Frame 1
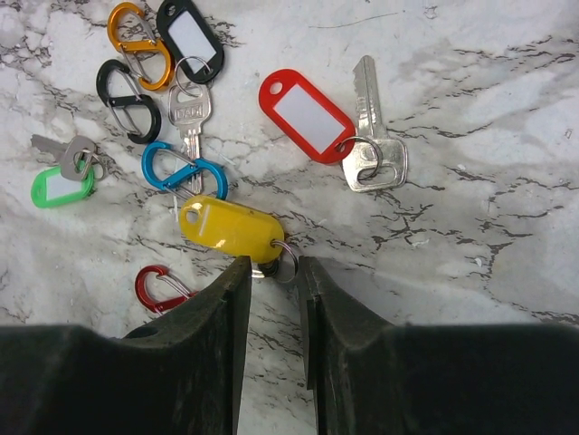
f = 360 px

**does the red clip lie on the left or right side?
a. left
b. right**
a.

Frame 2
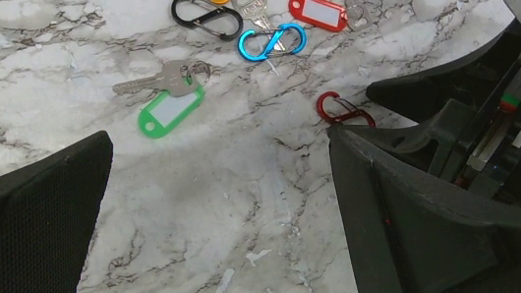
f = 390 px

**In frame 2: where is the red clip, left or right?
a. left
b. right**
b.

